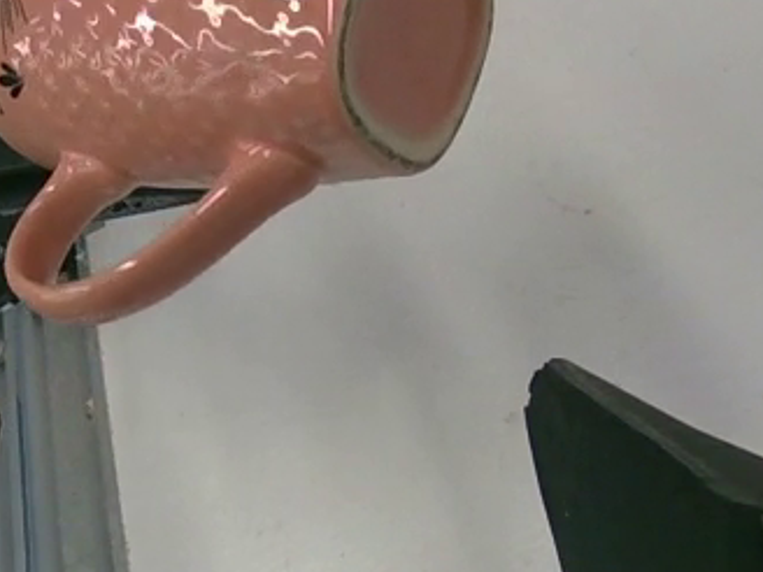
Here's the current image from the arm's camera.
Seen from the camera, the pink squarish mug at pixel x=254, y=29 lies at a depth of 14cm.
